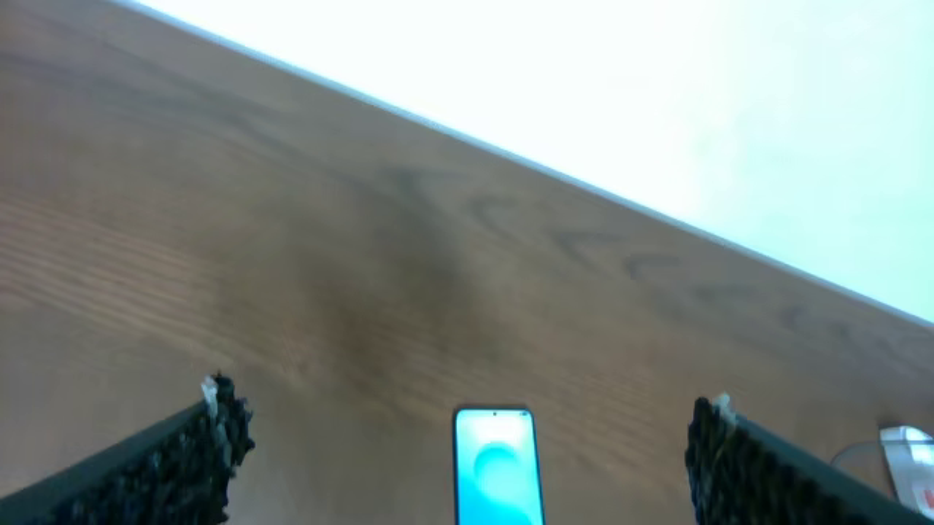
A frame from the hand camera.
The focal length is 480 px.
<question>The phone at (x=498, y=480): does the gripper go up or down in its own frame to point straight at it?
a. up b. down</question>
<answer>b. down</answer>
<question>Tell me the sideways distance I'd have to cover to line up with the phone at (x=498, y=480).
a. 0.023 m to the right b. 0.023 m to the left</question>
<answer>a. 0.023 m to the right</answer>
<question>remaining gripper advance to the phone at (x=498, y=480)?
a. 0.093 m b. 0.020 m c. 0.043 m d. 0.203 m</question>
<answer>d. 0.203 m</answer>
